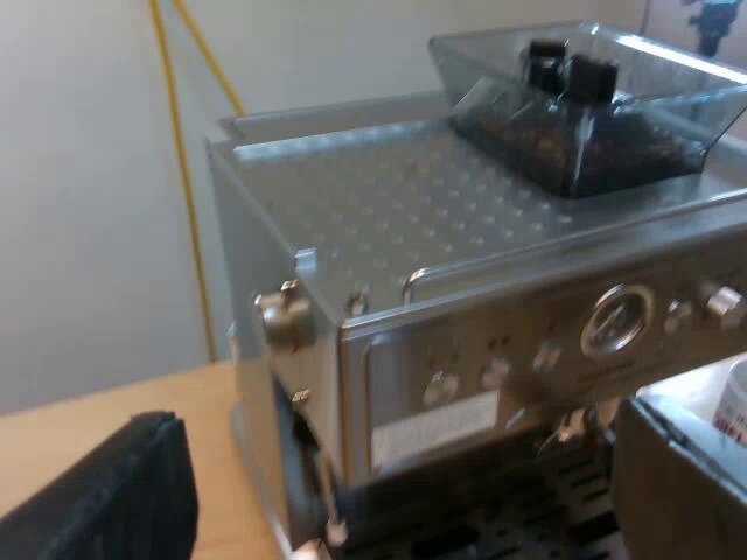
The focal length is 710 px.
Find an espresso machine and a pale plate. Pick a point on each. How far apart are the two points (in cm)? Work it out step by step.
Espresso machine: at (467, 350), depth ~ 31.8 cm
Pale plate: at (434, 440), depth ~ 33.9 cm
Difference in the image plane ~ 4.6 cm
Depth difference = 33.9 - 31.8 = 2.1 cm
Total distance = sqrt(difference in the image plane**2 + depth difference**2) = sqrt(4.6**2 + 2.1**2) = 5.1 cm
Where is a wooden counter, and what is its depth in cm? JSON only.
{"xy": [117, 403], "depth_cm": 71.7}
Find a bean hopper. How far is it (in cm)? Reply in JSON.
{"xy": [607, 105], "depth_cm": 35.3}
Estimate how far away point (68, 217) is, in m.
1.069
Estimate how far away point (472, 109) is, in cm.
45.2
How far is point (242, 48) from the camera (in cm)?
106.8
